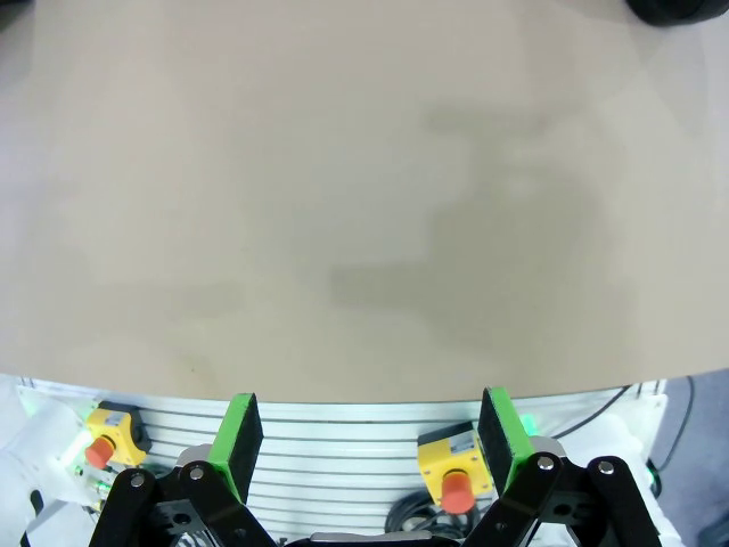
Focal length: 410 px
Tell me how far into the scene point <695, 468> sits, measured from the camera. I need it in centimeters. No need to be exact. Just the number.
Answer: 137
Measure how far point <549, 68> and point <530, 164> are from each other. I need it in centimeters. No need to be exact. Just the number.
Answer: 7
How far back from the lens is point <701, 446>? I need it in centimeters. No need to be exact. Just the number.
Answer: 132
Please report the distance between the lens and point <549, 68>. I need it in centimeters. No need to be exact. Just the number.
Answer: 23
